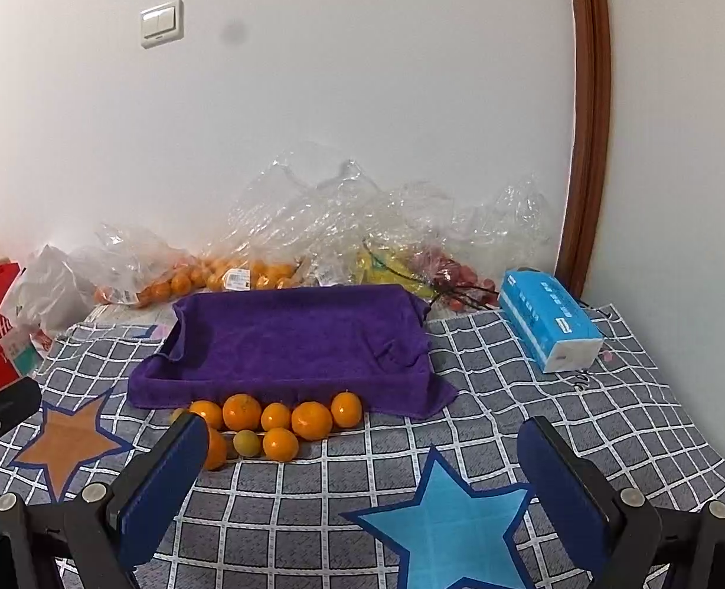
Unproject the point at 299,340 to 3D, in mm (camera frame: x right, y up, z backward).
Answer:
(-85, -62, -486)

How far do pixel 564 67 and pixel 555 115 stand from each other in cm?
10.7

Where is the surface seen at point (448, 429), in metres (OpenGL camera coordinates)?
(0.085, -0.133, -0.334)

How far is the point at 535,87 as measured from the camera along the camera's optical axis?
0.55 m

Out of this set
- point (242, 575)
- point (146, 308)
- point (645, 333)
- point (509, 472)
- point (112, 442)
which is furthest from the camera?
point (146, 308)

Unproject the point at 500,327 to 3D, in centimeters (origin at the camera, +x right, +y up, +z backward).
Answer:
(19.3, -4.5, -48.0)

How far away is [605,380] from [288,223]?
1.777ft

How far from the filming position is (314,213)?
604 millimetres

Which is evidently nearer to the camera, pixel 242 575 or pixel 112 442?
pixel 242 575

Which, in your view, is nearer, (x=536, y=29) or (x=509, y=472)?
(x=509, y=472)

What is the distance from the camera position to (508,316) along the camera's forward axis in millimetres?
498

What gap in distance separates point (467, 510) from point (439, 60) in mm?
651

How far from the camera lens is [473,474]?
29.5 centimetres

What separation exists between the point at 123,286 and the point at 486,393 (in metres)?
0.53

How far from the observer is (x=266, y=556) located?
0.23 metres

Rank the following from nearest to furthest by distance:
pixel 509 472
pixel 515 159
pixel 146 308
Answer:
pixel 509 472
pixel 146 308
pixel 515 159

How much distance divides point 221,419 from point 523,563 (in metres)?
0.32

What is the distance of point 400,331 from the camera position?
0.48m

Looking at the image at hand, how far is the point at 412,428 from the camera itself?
0.35 meters

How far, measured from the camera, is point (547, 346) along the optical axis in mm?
396

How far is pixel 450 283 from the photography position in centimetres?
56.2

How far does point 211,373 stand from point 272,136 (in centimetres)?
41.1
